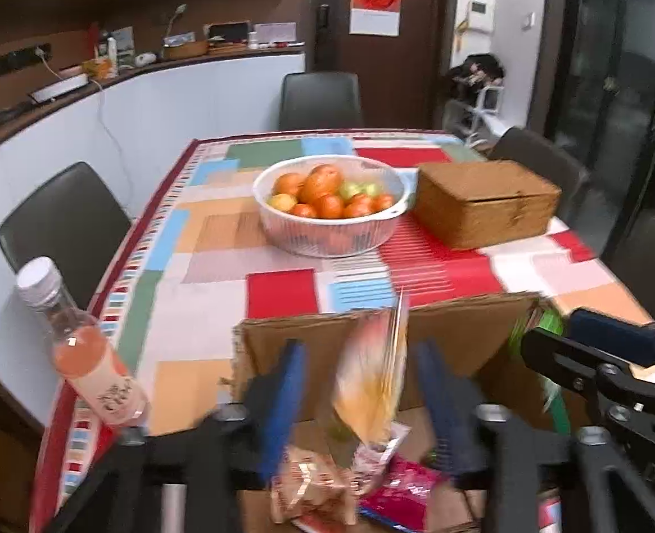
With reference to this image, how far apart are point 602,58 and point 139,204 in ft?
7.91

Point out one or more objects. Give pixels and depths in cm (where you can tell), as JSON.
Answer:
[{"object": "pink drink bottle", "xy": [84, 345], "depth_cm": 23.4}, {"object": "blurred orange snack packet", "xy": [373, 379]}]

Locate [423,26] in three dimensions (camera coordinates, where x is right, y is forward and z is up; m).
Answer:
(0.615, 1.891, 1.646)

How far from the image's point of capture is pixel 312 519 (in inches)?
8.61

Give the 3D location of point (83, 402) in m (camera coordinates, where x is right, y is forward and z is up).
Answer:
(-0.290, 0.308, -0.157)

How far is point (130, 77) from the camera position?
1334 mm

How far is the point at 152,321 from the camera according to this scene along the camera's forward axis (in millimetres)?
415

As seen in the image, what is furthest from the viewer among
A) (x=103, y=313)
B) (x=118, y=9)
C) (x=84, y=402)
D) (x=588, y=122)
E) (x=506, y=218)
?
(x=118, y=9)

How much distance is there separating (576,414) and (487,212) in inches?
14.74

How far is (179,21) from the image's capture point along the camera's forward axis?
5.074 ft

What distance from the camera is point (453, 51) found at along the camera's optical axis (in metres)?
1.85

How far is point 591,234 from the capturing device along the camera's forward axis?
54.23 inches

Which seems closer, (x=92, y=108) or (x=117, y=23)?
(x=92, y=108)

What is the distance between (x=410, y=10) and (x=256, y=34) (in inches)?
41.38

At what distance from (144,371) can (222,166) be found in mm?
609

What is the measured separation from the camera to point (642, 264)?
477 mm

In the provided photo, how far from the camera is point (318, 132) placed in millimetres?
1049

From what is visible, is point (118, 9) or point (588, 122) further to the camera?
point (118, 9)
